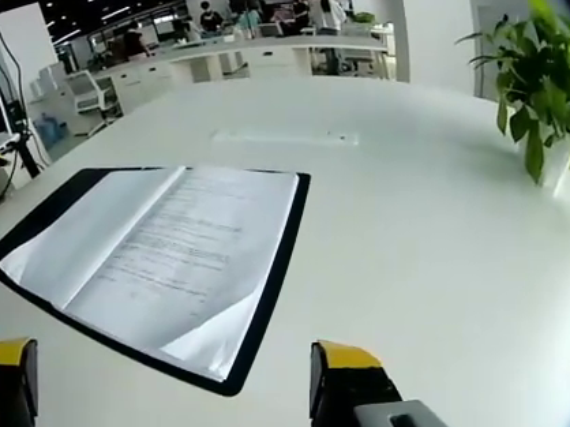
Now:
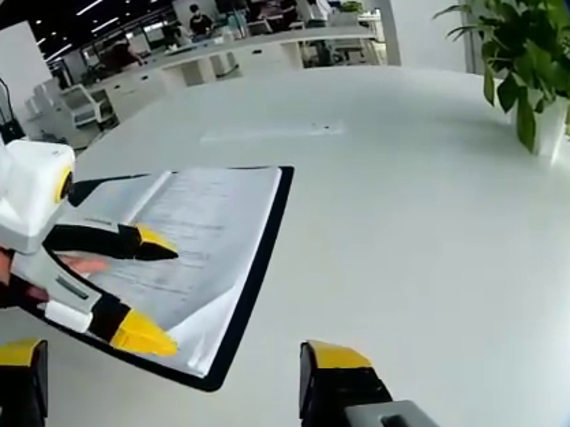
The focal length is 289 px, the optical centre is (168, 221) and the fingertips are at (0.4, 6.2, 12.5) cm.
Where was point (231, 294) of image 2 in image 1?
[251, 299]
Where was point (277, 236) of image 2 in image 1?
[295, 242]
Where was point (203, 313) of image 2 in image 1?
[224, 317]
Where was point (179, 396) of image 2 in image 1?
[196, 399]
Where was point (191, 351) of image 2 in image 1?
[212, 356]
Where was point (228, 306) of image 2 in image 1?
[248, 311]
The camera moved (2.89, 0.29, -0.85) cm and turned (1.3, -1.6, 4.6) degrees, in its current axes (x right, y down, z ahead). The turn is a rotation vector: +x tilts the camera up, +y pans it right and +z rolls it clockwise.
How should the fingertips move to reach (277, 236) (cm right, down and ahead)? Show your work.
In image 1: (295, 242)
Lens distortion: too large to triangulate
Depth by eye ≈ 28.9 cm
Right of the camera ≈ 11.5 cm
Down from the camera ≈ 1.6 cm
From the fingertips = (right, down, depth) − fingertips = (11.5, 1.6, 28.9) − (0.4, 6.2, 12.5) = (11.1, -4.6, 16.4) cm
Between the fingers? no
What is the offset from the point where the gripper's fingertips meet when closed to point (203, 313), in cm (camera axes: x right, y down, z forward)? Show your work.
In image 1: (224, 317)
Lens distortion: small
With the camera's turn undone = (224, 317) rotated by (-1.3, 1.6, -4.6) degrees = (241, 320)
Disparity in x = 241 − 203 = 38 px
Pixels from centre = 241 − 168 = 73 px
Depth = (focal length × move right − pixels from centre × move ahead) / disparity = (289 × 2.89 − 73 × (-0.85)) / 38 = (835.21 − (-62.05)) / 38 = 897.26 / 38 = 23.6 cm
Right of the camera ≈ 3.0 cm
Down from the camera ≈ 7.8 cm
From the fingertips = (right, down, depth) − fingertips = (3.0, 7.8, 23.6) − (0.4, 6.2, 12.5) = (2.6, 1.6, 11.1) cm
Between the fingers? no
